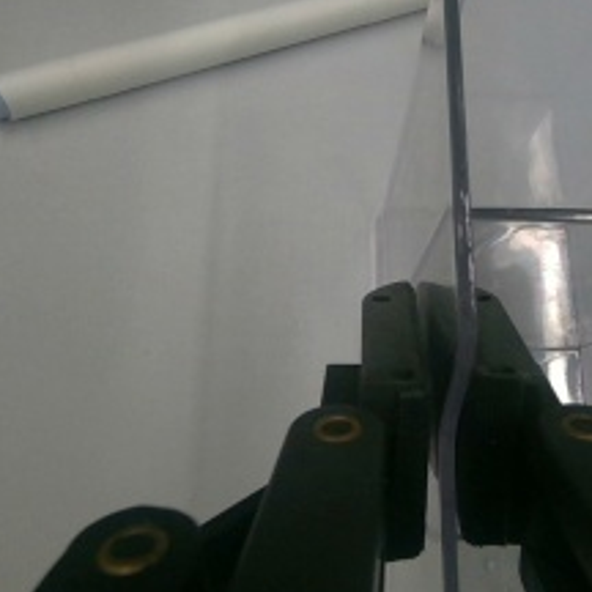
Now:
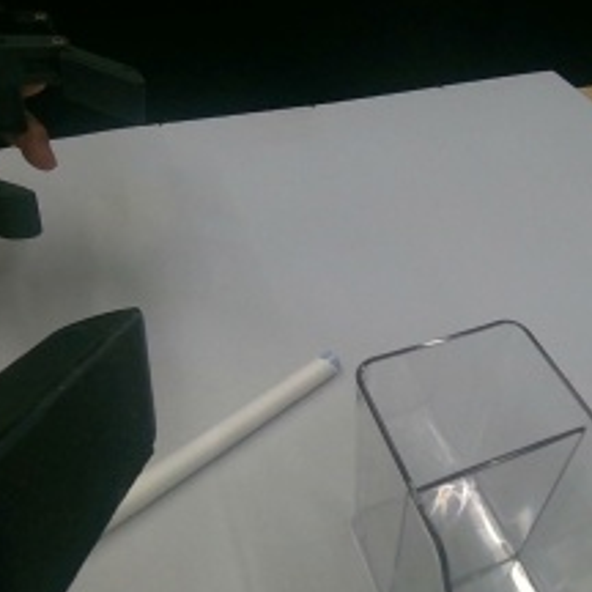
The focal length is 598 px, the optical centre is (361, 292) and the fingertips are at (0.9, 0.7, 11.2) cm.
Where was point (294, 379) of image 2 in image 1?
out of view
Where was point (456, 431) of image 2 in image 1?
[573, 155]
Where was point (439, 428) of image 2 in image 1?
[550, 142]
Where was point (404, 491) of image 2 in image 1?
[447, 203]
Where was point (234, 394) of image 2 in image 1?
out of view
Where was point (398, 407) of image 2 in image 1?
[500, 86]
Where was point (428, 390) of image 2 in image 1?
[559, 81]
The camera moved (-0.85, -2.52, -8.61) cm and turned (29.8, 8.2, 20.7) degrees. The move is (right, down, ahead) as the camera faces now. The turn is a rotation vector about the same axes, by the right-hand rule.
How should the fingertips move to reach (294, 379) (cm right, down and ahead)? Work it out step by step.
Match in image 1: out of view, so can't triangulate
Depth by eye: about 29.6 cm
Right of the camera = (x - centre x) * depth / focal length = (294 - 361) * 29.6 / 598 = -3.3 cm
Down from the camera = (y - centre y) * depth / focal length = (379 - 292) * 29.6 / 598 = 4.3 cm
Offset = (right, down, depth) - fingertips = (-3.3, 4.3, 29.6) - (0.9, 0.7, 11.2) = (-4.2, 3.6, 18.4) cm
Between the fingers? no
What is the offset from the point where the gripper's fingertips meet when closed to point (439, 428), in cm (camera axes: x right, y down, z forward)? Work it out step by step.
Match in image 1: (550, 142)
Lens distortion: small, but the parallax is too slight for a reliable depth
Depth by eye: about 22.4 cm
Right of the camera = (x - centre x) * depth / focal length = (439 - 361) * 22.4 / 598 = 2.9 cm
Down from the camera = (y - centre y) * depth / focal length = (428 - 292) * 22.4 / 598 = 5.1 cm
Offset = (right, down, depth) - fingertips = (2.9, 5.1, 22.4) - (0.9, 0.7, 11.2) = (2.0, 4.4, 11.2) cm
Between the fingers? no
